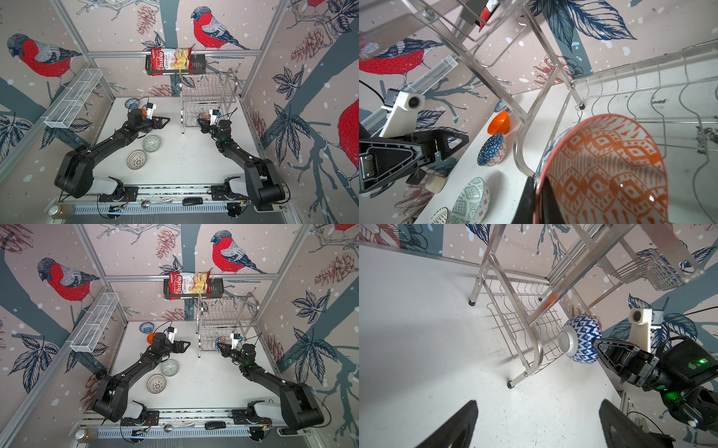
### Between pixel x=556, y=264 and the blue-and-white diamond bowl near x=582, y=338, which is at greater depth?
Probably pixel x=556, y=264.

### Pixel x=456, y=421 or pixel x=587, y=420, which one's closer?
Pixel x=456, y=421, it seems.

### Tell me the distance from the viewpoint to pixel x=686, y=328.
Pixel x=686, y=328 sits about 0.482 metres away.

